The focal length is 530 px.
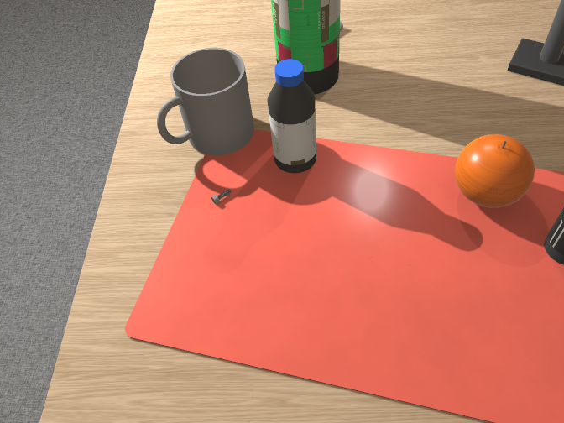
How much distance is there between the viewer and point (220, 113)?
2.045 feet

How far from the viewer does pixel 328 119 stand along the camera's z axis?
2.319ft

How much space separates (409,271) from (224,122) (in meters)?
0.278

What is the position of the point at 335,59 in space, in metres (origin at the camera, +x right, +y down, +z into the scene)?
(0.072, -0.206, 0.714)

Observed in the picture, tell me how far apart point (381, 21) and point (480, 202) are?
0.391 metres

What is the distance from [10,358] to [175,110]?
1.165 metres

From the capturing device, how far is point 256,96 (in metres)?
0.745

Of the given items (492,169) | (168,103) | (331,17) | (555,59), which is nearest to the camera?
(492,169)

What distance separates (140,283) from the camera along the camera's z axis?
575 millimetres

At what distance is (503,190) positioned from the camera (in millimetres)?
549

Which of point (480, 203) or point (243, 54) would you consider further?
point (243, 54)

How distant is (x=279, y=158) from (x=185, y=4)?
41.7cm

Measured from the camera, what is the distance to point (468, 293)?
53.8 cm

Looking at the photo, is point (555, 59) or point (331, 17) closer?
point (331, 17)

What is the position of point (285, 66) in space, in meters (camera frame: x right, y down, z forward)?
(0.004, -0.153, 0.558)

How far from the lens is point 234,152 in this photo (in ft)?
2.230

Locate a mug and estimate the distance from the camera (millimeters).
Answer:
(211, 112), 620 millimeters

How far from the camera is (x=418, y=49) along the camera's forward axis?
78.1cm
